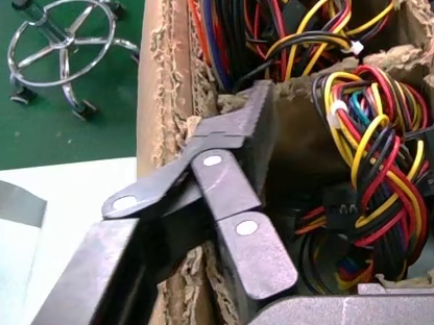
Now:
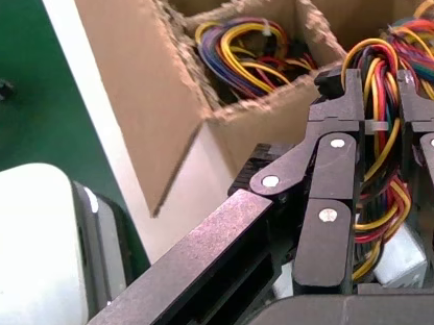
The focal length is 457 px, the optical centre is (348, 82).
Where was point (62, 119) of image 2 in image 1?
hidden
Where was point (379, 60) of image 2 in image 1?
moved
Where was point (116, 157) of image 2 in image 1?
hidden
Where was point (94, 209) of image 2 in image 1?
hidden
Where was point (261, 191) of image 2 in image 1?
on the gripper
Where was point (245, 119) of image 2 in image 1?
out of view
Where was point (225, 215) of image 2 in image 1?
on the gripper
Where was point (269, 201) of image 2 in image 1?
on the gripper
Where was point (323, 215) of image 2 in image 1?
on the gripper
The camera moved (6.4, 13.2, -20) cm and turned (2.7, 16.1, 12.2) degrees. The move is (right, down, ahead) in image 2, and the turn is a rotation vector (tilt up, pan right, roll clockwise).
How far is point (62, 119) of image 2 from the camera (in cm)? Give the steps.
Match in image 1: hidden, so can't triangulate
Estimated depth ~ 132.0 cm
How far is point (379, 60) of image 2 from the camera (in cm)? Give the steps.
Match in image 1: it moved, so can't triangulate
Estimated depth ~ 16.6 cm
